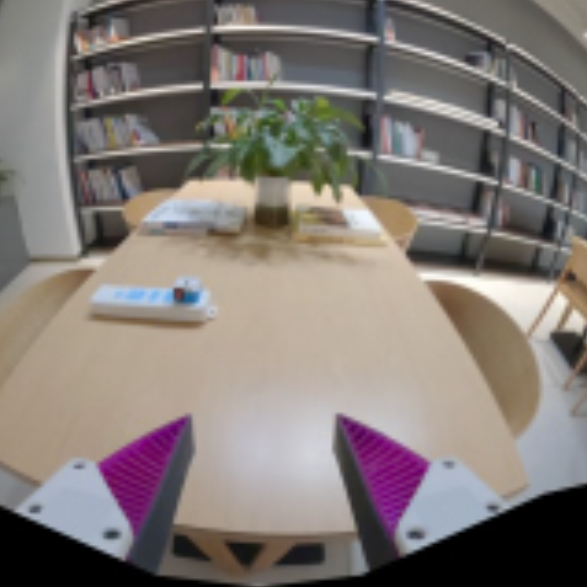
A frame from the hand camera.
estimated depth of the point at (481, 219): 2.26 m
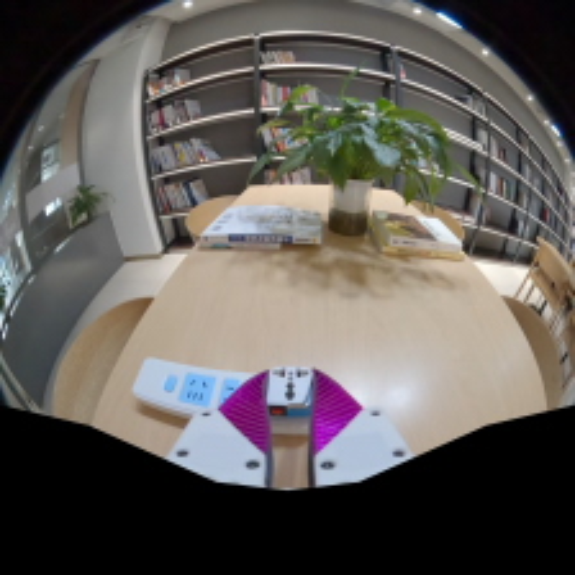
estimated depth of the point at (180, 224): 2.26 m
